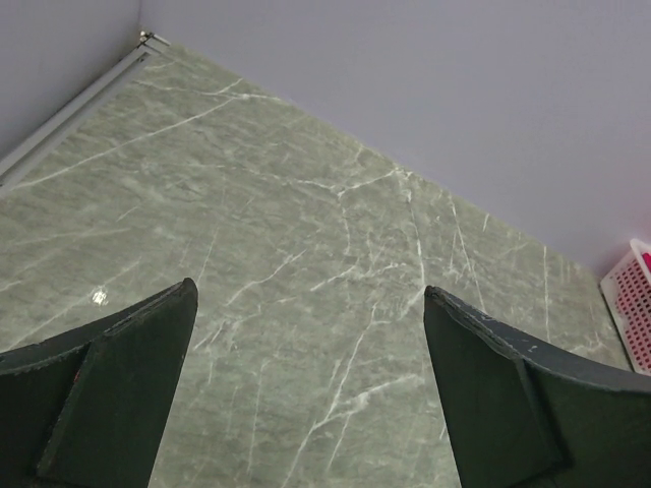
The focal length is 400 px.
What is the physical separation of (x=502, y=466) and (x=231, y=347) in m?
0.325

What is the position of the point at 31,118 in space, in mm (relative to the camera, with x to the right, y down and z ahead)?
(-319, -140, 429)

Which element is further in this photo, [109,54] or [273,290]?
[109,54]

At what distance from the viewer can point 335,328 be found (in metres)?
0.446

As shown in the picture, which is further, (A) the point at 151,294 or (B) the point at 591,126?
(B) the point at 591,126

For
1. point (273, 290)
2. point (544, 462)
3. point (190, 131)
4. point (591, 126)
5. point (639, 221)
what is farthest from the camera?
point (639, 221)

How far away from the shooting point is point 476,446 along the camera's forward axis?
0.097 m

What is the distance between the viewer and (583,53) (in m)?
0.548

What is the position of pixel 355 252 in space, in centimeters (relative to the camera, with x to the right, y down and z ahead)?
(4.2, 0.8, 53.0)

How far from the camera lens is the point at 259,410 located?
0.357m

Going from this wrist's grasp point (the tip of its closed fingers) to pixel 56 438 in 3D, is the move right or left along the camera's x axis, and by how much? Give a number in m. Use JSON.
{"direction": "left", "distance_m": 0.044}

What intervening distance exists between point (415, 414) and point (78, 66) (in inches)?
22.63

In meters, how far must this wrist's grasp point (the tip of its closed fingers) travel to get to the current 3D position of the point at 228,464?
0.246

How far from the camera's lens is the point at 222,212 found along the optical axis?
466 millimetres

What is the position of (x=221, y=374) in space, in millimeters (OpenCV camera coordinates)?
(-93, 116, 360)

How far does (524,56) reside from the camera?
0.562 m

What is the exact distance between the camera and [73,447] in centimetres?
7.9

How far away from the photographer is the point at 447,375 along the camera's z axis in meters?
0.121

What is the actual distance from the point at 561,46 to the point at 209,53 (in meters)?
0.520

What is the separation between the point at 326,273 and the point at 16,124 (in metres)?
0.368

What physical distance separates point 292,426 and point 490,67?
0.552 metres

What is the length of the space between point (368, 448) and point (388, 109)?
1.647 feet

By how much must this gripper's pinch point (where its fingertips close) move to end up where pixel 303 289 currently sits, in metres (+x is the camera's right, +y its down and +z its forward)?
(-0.017, 0.031, 0.308)

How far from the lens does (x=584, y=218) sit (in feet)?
2.437

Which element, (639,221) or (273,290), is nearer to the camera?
(273,290)

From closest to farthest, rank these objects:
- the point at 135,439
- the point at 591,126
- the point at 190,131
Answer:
the point at 135,439 < the point at 190,131 < the point at 591,126

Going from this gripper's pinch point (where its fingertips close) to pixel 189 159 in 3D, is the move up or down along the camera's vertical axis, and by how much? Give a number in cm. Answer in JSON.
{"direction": "up", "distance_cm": 12.6}
